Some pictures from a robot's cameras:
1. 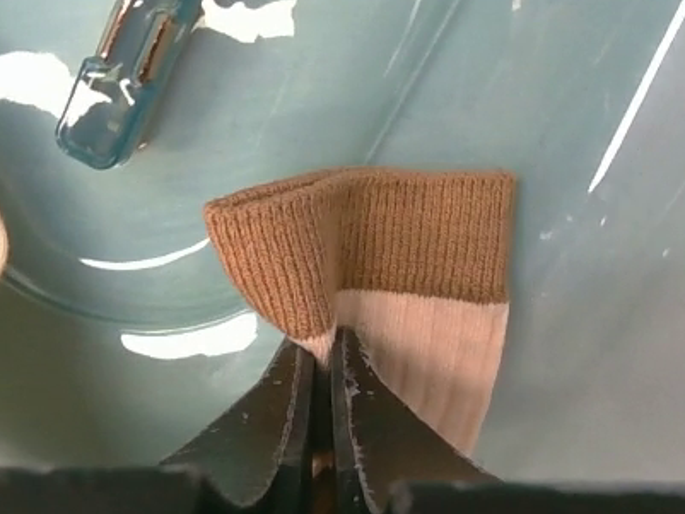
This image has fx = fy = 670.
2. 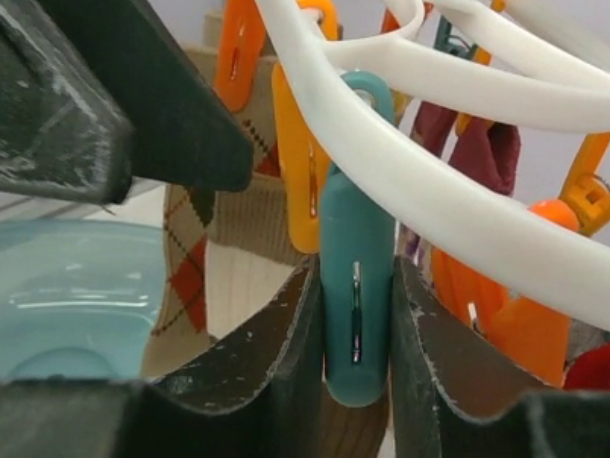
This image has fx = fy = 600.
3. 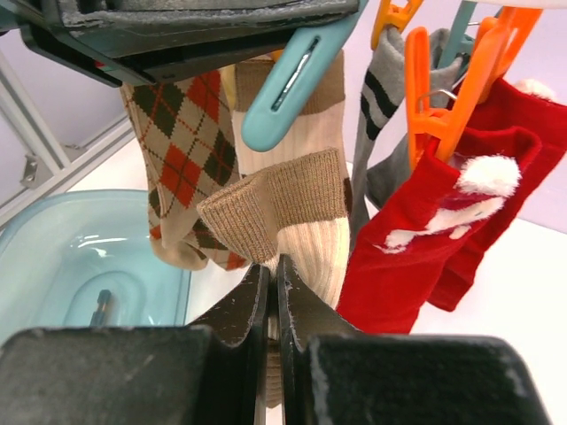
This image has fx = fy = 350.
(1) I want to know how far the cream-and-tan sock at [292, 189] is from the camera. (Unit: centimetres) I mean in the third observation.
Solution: Approx. 14cm.
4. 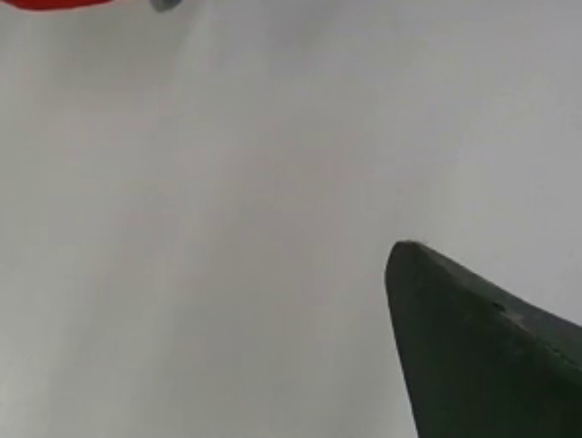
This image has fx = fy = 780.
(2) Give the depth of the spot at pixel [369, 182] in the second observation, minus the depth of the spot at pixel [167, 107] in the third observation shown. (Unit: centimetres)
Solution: -12cm.
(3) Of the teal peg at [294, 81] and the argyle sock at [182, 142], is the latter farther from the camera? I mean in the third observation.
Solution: Yes.
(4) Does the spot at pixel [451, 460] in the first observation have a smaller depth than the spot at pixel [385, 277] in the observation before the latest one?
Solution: Yes.
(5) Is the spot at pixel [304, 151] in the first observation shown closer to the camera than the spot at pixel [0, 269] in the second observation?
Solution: Yes.
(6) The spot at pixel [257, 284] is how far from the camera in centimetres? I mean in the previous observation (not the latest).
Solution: Approx. 10cm.
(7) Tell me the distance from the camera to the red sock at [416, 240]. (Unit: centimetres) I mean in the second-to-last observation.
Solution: Approx. 18cm.
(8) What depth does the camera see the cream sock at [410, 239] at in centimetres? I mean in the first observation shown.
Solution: Approx. 14cm.
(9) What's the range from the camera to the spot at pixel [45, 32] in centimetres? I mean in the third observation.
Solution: Approx. 10cm.
